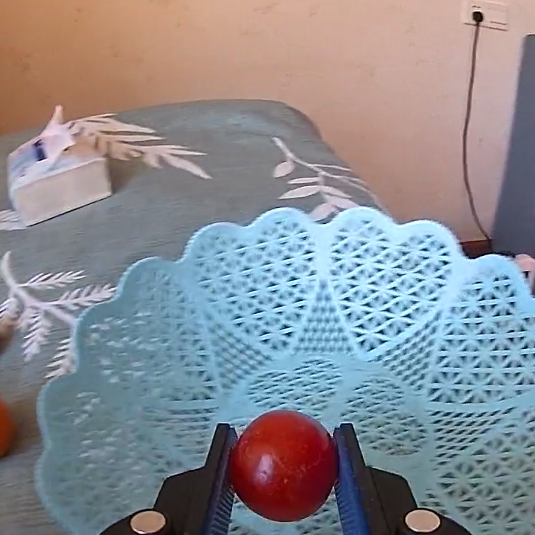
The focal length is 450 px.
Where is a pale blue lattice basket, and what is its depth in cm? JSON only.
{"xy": [364, 320], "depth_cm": 23.5}
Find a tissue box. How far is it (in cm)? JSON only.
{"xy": [57, 173], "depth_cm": 34.8}
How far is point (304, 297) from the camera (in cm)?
24.2
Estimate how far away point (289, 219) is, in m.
0.236
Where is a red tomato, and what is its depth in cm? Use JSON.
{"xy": [283, 461], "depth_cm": 10.2}
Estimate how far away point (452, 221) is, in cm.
148.2
